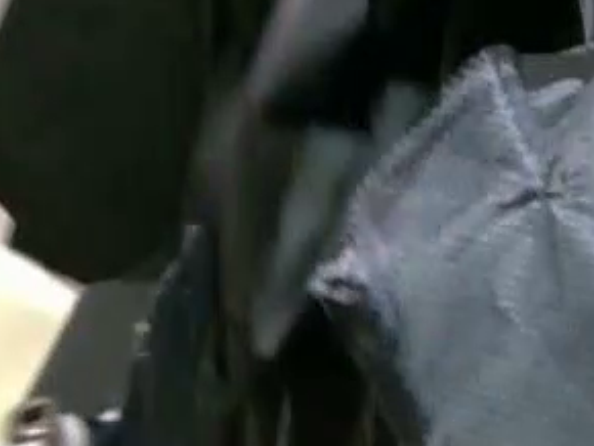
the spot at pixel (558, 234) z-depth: 4.5 in.
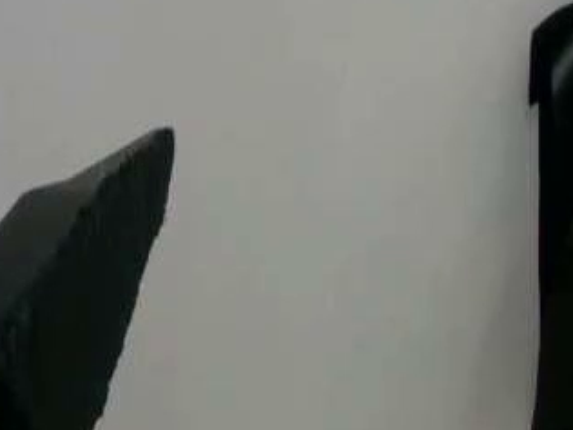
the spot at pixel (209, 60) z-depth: 20.0 in.
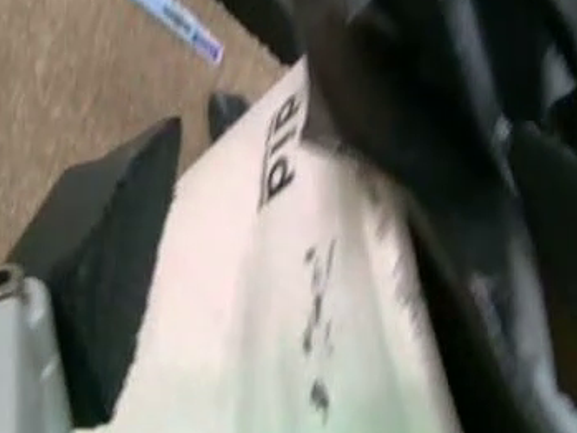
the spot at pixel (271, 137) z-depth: 8.6 in.
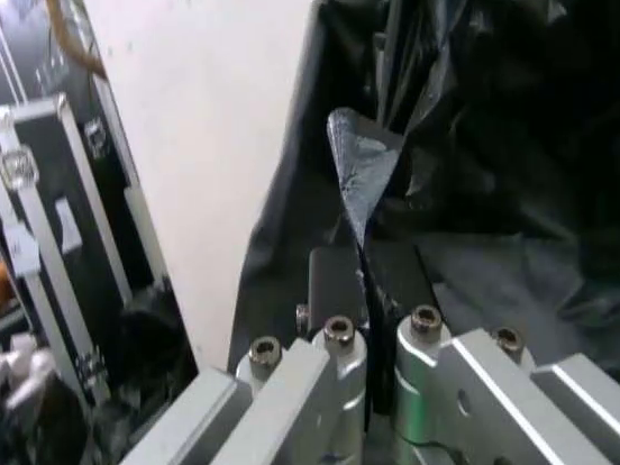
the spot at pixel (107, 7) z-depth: 27.1 in.
